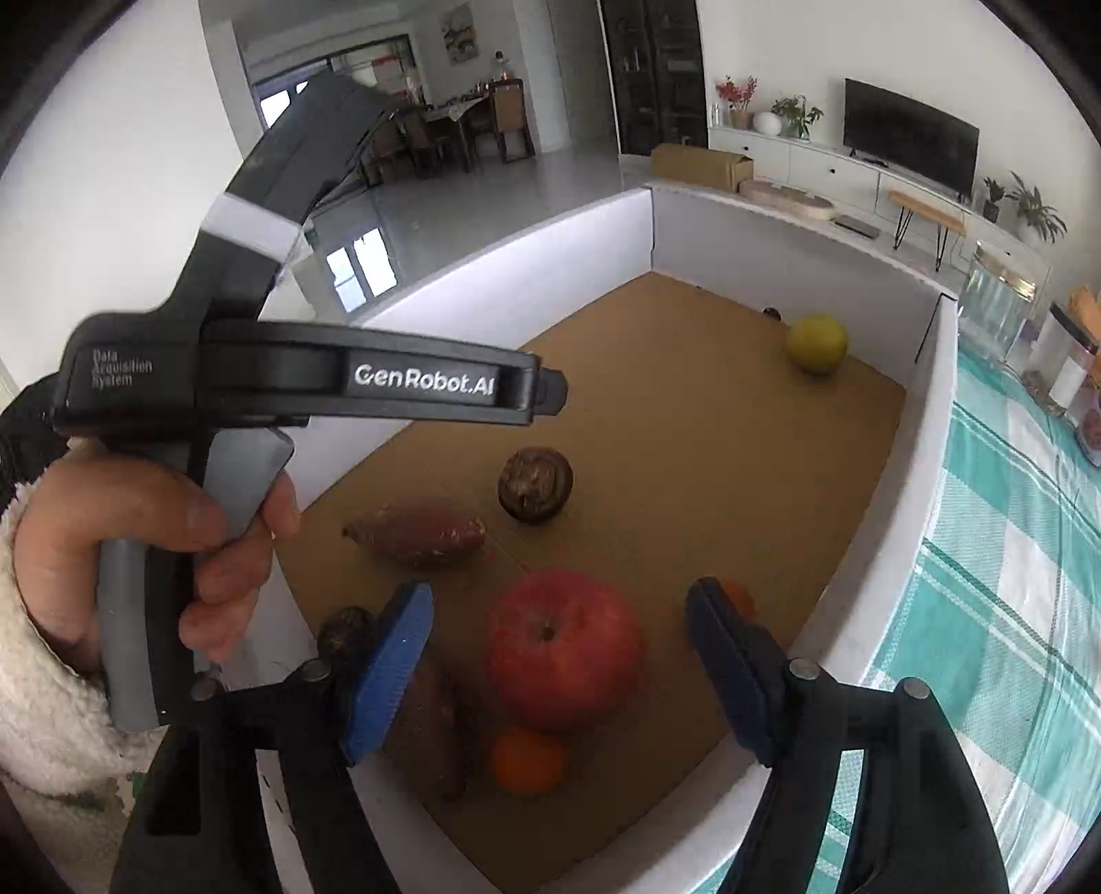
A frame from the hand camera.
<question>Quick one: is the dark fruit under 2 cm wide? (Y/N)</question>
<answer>N</answer>
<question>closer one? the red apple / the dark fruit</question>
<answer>red apple</answer>
